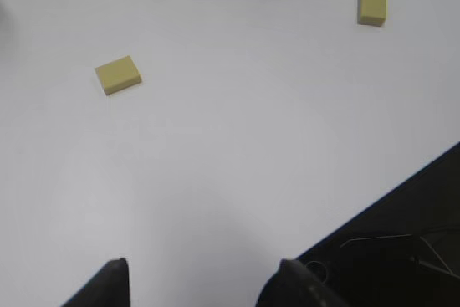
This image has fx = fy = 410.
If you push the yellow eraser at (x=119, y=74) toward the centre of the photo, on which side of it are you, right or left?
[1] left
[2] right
[1]
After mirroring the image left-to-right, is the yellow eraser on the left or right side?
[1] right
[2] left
[1]
